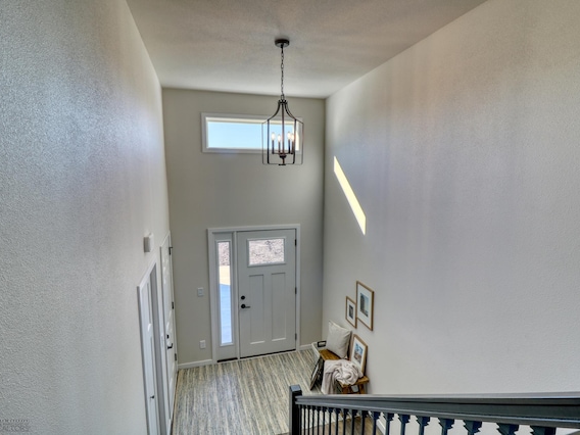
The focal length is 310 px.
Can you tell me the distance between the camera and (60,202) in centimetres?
101

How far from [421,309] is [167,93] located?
13.7 feet

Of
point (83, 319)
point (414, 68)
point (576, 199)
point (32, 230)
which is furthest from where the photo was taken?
point (414, 68)

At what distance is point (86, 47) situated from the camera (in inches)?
51.5

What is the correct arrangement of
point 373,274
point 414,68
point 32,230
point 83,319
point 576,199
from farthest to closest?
point 373,274 → point 414,68 → point 576,199 → point 83,319 → point 32,230

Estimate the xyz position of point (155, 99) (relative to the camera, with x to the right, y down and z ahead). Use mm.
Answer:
(-1527, -1345, 3599)

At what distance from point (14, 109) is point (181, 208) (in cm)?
395

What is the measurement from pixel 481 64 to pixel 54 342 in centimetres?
276

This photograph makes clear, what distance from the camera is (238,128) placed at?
15.5 feet

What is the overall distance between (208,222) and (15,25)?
13.2 ft

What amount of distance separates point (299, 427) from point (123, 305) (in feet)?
5.94

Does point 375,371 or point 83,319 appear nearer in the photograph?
point 83,319

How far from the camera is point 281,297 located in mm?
5266

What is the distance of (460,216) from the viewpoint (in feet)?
7.83

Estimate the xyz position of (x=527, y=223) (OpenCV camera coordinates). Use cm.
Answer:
(143, 3, 185)

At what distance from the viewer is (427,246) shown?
2.76 meters

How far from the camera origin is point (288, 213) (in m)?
5.05

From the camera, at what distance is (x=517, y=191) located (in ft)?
6.29

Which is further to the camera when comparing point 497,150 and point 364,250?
point 364,250

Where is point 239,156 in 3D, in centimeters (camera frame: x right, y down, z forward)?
(-75, -91, 472)

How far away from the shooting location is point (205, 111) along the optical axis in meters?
4.52

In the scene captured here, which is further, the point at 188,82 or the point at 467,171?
the point at 188,82

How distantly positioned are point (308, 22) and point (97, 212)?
208 centimetres
